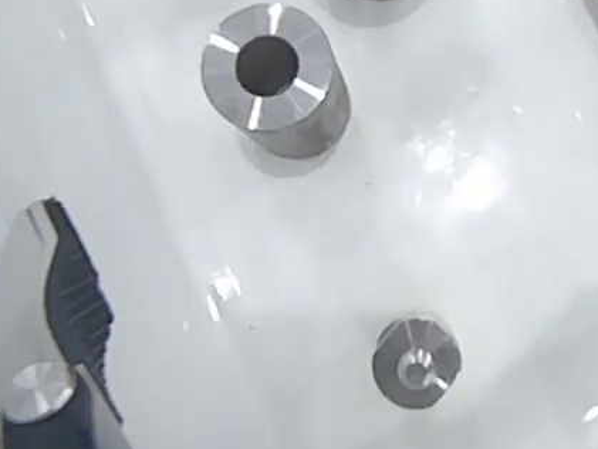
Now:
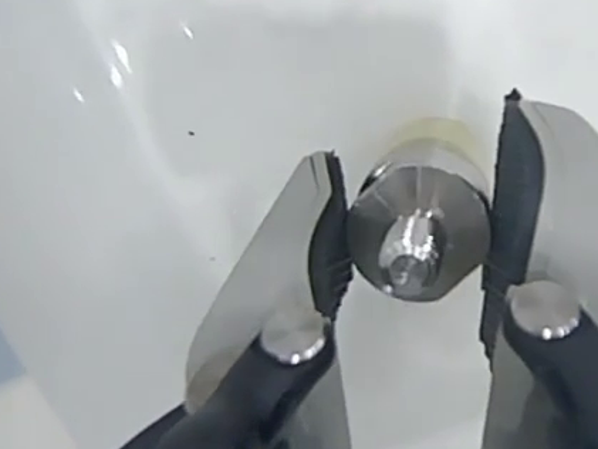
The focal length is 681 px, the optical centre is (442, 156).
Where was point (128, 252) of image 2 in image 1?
[199, 421]
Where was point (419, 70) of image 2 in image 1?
[403, 275]
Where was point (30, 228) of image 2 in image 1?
[130, 406]
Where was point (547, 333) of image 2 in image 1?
moved
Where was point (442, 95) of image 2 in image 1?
[419, 291]
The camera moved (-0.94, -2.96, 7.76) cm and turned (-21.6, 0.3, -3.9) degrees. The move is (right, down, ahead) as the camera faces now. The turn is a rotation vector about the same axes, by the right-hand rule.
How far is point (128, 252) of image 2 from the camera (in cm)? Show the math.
Match in image 1: (199, 421)
Lens distortion: small
Corrected for the turn = (199, 421) rotated by (21.6, -0.3, 3.9) degrees = (203, 137)
Parallax in y = 137 − 252 = -115 px
Pixels from centre = 137 − 156 = -19 px
Depth = (focal length × move down − pixels from centre × move ahead) ÷ parallax = (681 × (-2.96) − (-19) × 7.76) ÷ (-115) = (-2015.76 − (-147.44)) ÷ (-115) = -1868.32 ÷ (-115) = 16.2 cm
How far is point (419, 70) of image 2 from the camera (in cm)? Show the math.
Match in image 1: (403, 275)
Lens distortion: small
Corrected for the turn = (403, 275) rotated by (21.6, -0.3, 3.9) degrees = (400, 12)
Parallax in y = 12 − 70 = -58 px
Pixels from centre = 12 − 156 = -144 px
Depth = (focal length × move down − pixels from centre × move ahead) ÷ parallax = (681 × (-2.96) − (-144) × 7.76) ÷ (-58) = (-2015.76 − (-1117.44)) ÷ (-58) = -898.32 ÷ (-58) = 15.5 cm
